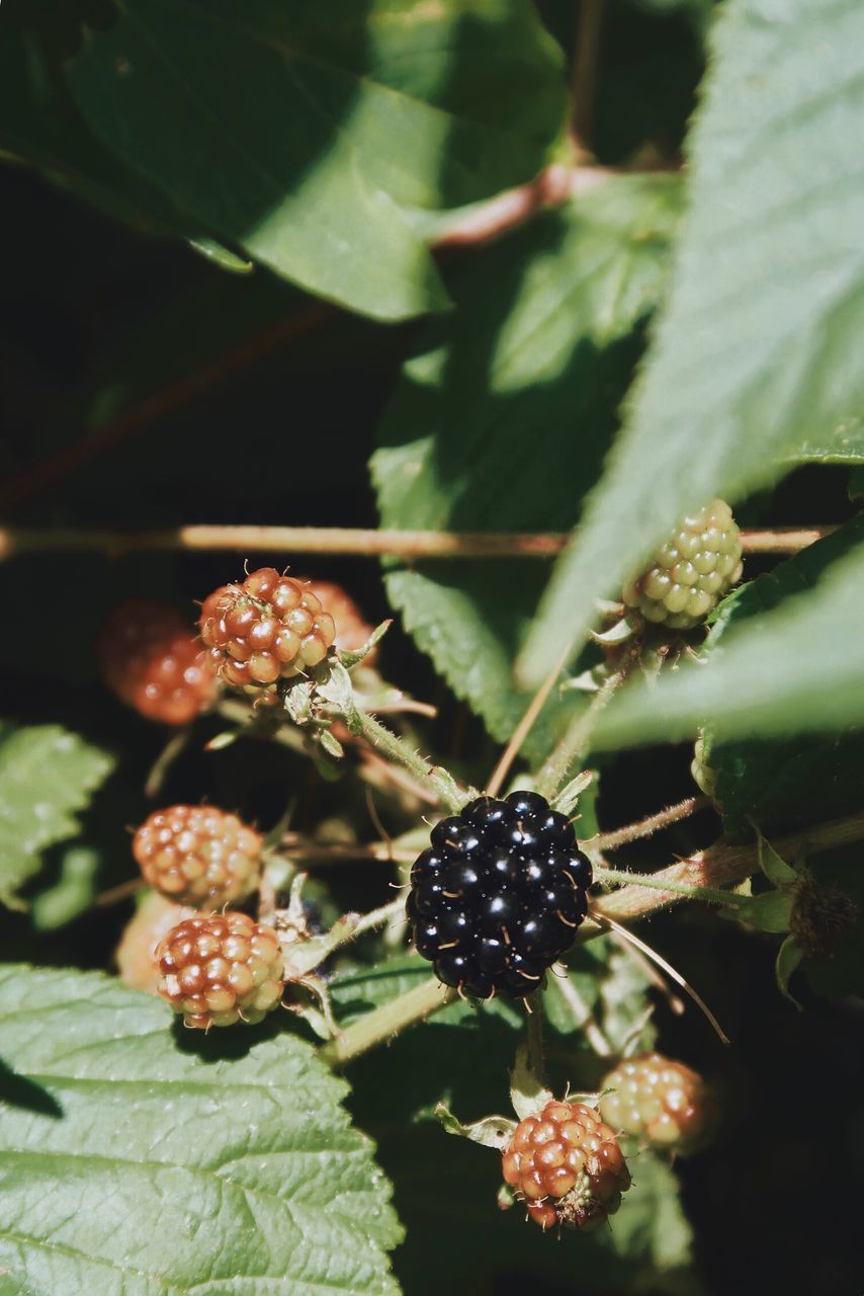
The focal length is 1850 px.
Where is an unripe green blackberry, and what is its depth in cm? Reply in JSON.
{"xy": [266, 629], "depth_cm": 18.9}
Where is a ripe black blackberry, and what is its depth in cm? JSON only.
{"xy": [499, 896], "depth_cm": 18.0}
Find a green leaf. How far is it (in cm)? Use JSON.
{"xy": [516, 422], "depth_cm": 23.5}
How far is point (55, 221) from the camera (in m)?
0.28
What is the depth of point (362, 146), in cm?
22.7
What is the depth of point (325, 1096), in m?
0.20
